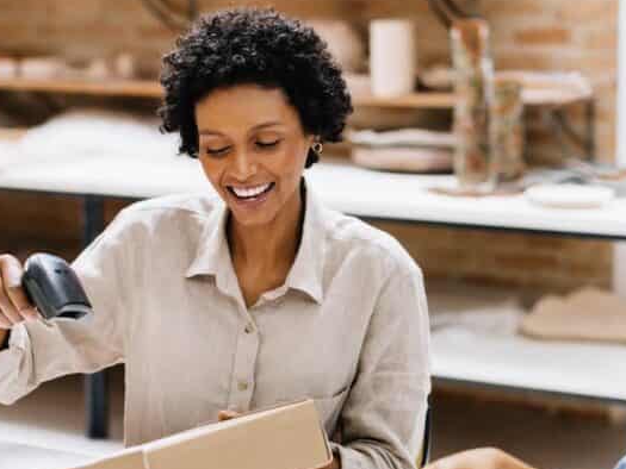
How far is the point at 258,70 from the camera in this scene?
2.12m

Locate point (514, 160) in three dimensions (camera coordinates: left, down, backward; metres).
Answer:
(-0.53, -0.20, -3.95)

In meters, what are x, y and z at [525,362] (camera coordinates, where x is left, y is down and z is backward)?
(-0.54, 0.32, -3.77)

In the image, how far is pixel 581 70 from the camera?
4299 millimetres

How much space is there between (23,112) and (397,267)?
344 centimetres

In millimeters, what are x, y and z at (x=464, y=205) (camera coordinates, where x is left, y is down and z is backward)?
(-373, -72, -3686)

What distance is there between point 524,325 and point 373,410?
2008mm

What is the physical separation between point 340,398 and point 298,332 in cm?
11

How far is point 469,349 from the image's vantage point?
3.89 meters

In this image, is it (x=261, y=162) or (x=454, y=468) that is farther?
(x=261, y=162)

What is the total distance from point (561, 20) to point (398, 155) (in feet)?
2.03

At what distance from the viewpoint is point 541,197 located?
366cm

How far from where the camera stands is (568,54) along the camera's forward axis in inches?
170

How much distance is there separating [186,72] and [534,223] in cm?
161

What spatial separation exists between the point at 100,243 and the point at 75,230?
3.11 meters

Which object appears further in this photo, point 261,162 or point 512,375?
point 512,375

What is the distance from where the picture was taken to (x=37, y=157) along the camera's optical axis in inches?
178

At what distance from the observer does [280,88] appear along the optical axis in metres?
2.14

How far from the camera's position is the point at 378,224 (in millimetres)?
4406

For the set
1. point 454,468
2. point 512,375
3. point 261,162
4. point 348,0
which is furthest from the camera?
point 348,0

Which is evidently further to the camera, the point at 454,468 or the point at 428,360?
the point at 428,360

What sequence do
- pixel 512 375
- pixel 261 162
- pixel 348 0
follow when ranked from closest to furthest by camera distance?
pixel 261 162 < pixel 512 375 < pixel 348 0

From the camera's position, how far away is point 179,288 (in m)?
2.16
